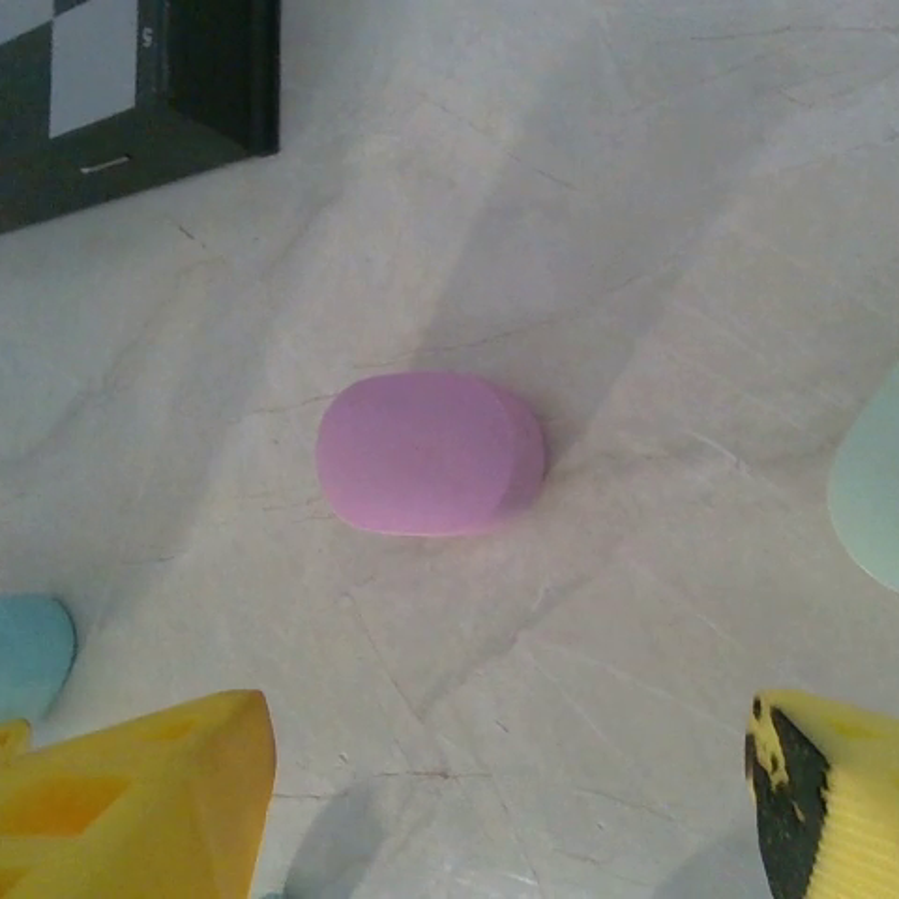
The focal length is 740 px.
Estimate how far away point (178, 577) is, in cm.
25.3
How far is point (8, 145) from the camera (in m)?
0.244
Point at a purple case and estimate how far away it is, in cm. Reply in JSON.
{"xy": [433, 452], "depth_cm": 17.8}
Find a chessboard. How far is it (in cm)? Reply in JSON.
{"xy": [75, 103], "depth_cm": 22.8}
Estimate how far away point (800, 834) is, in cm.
7.8
